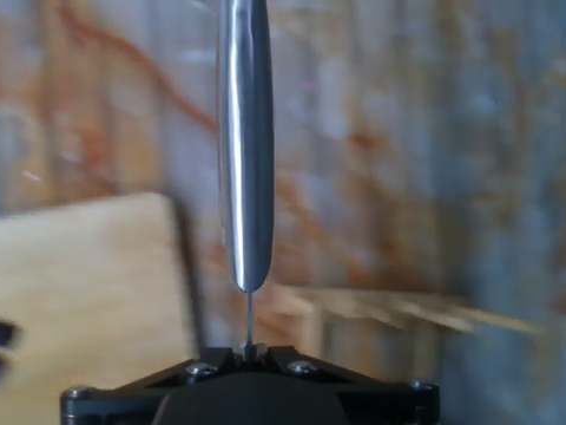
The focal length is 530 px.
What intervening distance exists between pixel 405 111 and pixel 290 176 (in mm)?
112

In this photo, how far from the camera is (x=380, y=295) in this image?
446 mm

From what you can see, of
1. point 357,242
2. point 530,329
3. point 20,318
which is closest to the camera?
point 20,318

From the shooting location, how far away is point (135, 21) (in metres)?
0.409

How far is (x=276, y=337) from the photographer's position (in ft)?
1.413

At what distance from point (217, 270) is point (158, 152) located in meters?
0.104

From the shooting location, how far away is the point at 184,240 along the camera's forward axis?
1.371 feet

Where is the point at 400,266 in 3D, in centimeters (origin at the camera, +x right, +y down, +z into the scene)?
(9.8, 4.5, 45.0)

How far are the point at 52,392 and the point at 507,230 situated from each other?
0.388m

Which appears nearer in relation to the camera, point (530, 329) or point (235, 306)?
point (235, 306)

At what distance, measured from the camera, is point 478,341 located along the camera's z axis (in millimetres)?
465

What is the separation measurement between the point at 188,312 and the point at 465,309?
23.4 centimetres

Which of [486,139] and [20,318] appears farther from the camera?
[486,139]

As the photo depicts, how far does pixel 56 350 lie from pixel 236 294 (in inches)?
5.48

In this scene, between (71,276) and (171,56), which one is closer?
(71,276)

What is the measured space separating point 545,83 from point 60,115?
404mm

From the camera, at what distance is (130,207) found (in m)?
0.397

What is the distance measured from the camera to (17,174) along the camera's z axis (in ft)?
1.282

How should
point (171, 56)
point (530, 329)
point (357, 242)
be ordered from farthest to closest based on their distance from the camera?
point (530, 329) > point (357, 242) > point (171, 56)

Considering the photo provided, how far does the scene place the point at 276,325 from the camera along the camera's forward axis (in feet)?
1.415

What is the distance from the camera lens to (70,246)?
1.258 feet

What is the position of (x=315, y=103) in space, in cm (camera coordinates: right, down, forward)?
(2.6, -8.9, 43.6)

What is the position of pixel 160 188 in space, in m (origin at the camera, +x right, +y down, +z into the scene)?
(-0.096, -0.019, 0.413)
